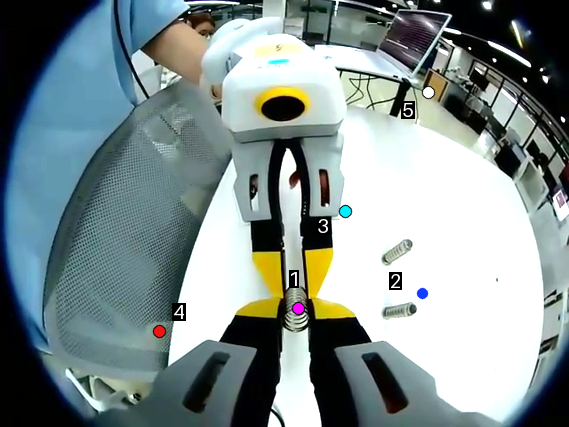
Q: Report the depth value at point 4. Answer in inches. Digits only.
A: 7.3
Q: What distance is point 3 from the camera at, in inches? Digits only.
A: 10.6
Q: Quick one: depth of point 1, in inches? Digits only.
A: 4.4
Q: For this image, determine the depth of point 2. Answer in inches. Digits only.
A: 8.1
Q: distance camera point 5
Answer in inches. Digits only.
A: 115.9
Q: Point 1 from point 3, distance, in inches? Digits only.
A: 7.4
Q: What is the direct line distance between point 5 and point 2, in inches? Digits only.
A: 207.9
